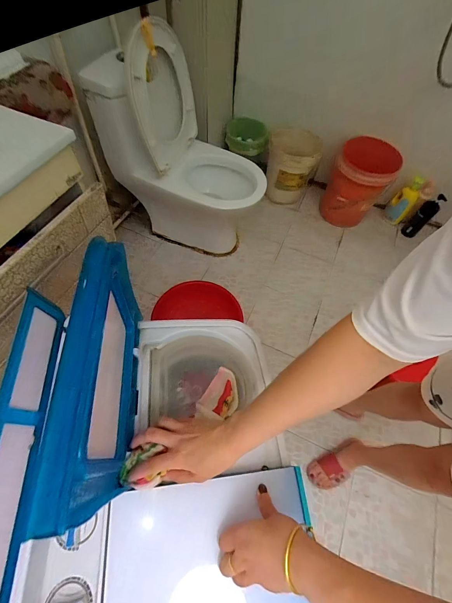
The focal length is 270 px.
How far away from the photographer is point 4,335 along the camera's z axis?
20.95 inches

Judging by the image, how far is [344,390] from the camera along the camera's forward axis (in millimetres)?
322

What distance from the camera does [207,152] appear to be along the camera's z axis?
1.20 m

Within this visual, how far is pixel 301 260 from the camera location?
4.720 ft

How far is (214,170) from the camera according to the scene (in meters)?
1.28

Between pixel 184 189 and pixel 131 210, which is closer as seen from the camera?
pixel 184 189

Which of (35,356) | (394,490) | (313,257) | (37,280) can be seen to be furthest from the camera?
(313,257)

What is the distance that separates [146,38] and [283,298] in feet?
3.47

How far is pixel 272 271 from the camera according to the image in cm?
139.8

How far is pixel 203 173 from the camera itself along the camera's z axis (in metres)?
1.33

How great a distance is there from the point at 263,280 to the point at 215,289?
301mm

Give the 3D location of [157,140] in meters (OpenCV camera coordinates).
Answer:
(-0.228, -0.534, 0.893)

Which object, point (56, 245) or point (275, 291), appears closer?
point (56, 245)

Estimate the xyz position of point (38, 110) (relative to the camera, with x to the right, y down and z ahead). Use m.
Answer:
(-0.539, -0.549, 0.775)

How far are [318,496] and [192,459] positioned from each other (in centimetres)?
82.3

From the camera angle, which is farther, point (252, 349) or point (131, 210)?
point (131, 210)

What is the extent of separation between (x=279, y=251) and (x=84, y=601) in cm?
138.0

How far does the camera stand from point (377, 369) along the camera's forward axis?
0.31 metres

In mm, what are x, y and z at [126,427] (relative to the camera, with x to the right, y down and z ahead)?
(-145, 183, 392)

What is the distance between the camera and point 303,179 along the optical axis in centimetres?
155.5

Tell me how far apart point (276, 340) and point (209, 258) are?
542 millimetres

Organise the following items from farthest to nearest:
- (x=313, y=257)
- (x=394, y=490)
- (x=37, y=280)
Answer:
1. (x=313, y=257)
2. (x=394, y=490)
3. (x=37, y=280)

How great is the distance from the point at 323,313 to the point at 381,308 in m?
1.10
